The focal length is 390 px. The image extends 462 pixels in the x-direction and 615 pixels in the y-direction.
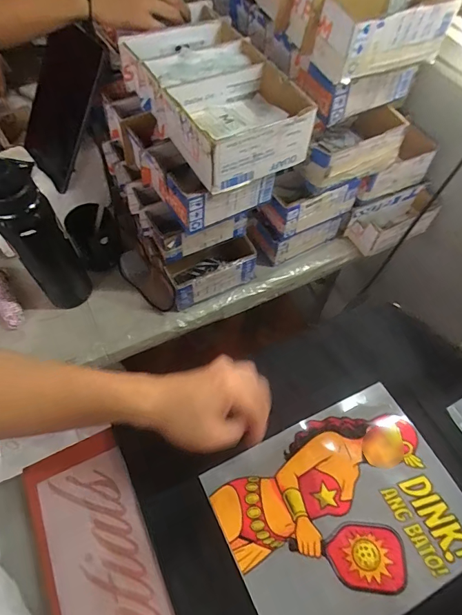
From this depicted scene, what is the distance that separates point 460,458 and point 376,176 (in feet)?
1.507

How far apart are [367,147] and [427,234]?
1.107 ft

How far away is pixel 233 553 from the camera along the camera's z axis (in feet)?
1.306

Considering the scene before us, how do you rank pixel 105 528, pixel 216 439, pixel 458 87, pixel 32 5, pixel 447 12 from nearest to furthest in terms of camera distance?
pixel 216 439, pixel 105 528, pixel 447 12, pixel 32 5, pixel 458 87

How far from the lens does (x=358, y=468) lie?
0.443m

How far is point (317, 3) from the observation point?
0.472m

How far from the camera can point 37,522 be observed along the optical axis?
41.8cm

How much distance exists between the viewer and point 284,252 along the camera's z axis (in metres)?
0.733

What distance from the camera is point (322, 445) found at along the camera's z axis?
1.495ft

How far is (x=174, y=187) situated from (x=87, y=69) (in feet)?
1.361

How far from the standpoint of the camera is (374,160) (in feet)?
2.065

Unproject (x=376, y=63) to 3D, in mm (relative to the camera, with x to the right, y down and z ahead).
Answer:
(185, -310, 497)

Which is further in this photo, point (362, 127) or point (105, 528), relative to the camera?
point (362, 127)

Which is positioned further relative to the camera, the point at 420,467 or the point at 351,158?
the point at 351,158

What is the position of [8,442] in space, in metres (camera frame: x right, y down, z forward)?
(-0.496, 0.301, 0.873)

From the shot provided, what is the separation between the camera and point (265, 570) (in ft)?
1.282

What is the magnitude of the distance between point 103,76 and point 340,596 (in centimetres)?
75.7

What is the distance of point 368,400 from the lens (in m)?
0.479

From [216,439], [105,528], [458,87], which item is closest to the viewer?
[216,439]

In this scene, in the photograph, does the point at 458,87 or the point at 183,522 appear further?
the point at 458,87

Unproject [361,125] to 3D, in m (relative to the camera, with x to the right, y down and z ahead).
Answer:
(0.241, -0.336, 0.721)

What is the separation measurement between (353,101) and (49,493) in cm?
64.9

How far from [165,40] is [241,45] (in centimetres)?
11.3
